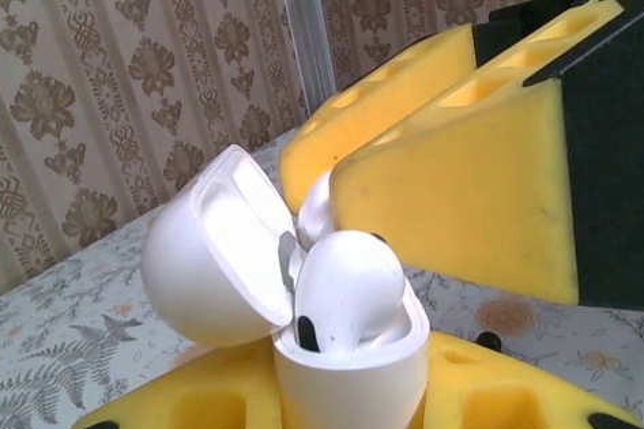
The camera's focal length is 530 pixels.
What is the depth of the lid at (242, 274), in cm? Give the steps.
Physical span ≈ 2.1 cm
Edge pixels: (171, 201), (289, 323)
Span in pixels = √((289 − 171)² + (323 − 201)²) = 170 px
Distance from the camera = focal length × physical span / span in pixels = 530 × 2.1 / 170 = 6.5 cm
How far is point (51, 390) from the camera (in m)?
0.39
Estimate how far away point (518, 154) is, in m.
0.08
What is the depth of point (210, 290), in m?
0.06
